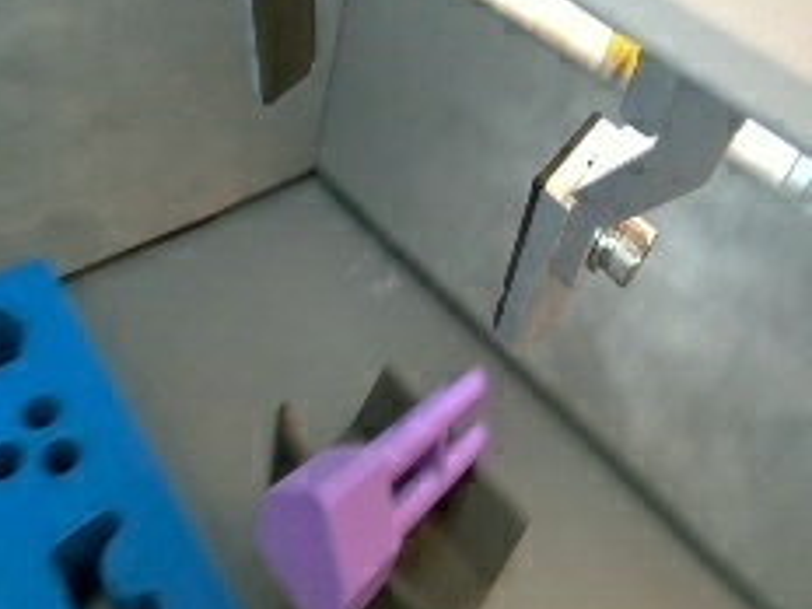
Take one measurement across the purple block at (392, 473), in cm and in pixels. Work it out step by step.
Actual span ≈ 15.4 cm
Edges: (282, 584), (484, 381)
Apparent span = √((484 - 282)² + (584 - 381)²) = 286 px
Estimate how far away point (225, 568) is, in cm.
31.3
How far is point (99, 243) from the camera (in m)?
0.43
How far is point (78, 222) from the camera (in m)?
0.42
